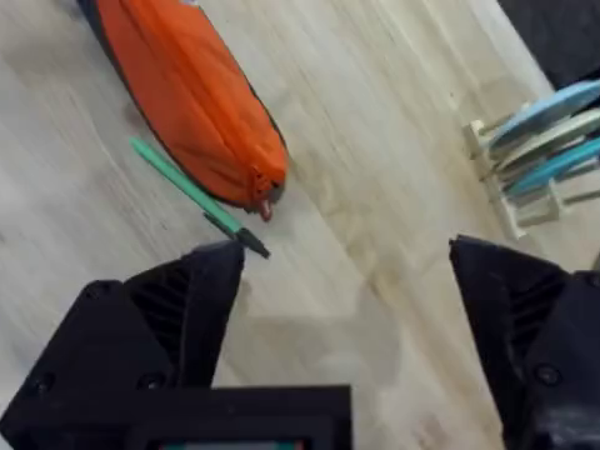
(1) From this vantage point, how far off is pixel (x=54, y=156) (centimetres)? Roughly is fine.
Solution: Roughly 37 cm.
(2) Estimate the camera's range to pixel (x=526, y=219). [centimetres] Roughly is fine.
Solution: Approximately 43 cm.
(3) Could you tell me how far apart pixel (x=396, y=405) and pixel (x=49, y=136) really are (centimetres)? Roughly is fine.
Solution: 37 cm or so.
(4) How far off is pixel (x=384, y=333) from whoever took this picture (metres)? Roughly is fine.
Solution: 0.41 m from the camera.
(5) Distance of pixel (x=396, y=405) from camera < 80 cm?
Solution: yes
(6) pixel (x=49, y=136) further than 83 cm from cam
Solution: no
